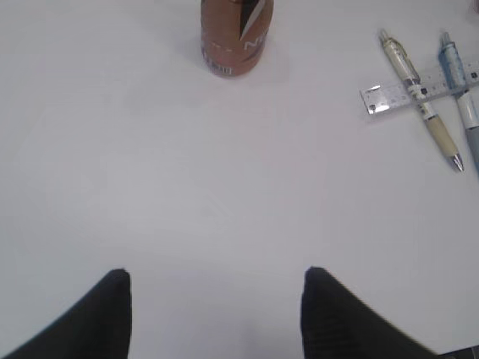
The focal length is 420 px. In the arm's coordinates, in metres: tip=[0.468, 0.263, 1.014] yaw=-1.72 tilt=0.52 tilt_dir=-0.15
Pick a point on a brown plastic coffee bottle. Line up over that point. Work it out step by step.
Brown plastic coffee bottle: pixel (235, 25)
Going straight down, the gripper lands at: (211, 268)
Offset right in the image ≈ 0.015 m
Offset up in the image ≈ 0.177 m
Image right, in the arm's axes = (cos(yaw), sin(yaw)) = (cos(-1.72), sin(-1.72)) = (-0.149, -0.989)
Image up, in the arm's axes = (-sin(yaw), cos(yaw)) = (0.989, -0.149)
Move = offset right × image right + offset up × image up = 0.015 × (-0.149, -0.989) + 0.177 × (0.989, -0.149) = (0.173, -0.041) m
Target = tip + move = (0.468, 0.263) + (0.173, -0.041) = (0.641, 0.222) m
Length of the move = √(0.173² + (-0.041)²) = 0.178 m
Lined up before moving (within 0.02 m)? 0.178 ≥ 0.02, so no
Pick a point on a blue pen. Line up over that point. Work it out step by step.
Blue pen: pixel (449, 59)
Going straight down, the gripper lands at: (211, 268)
Offset right in the image ≈ 0.218 m
Offset up in the image ≈ 0.194 m
Image right, in the arm's axes = (cos(yaw), sin(yaw)) = (cos(-1.72), sin(-1.72)) = (-0.149, -0.989)
Image up, in the arm's axes = (-sin(yaw), cos(yaw)) = (0.989, -0.149)
Move = offset right × image right + offset up × image up = 0.218 × (-0.149, -0.989) + 0.194 × (0.989, -0.149) = (0.159, -0.245) m
Target = tip + move = (0.468, 0.263) + (0.159, -0.245) = (0.627, 0.018) m
Length of the move = √(0.159² + (-0.245)²) = 0.292 m
Lined up before moving (within 0.02 m)? 0.292 ≥ 0.02, so no
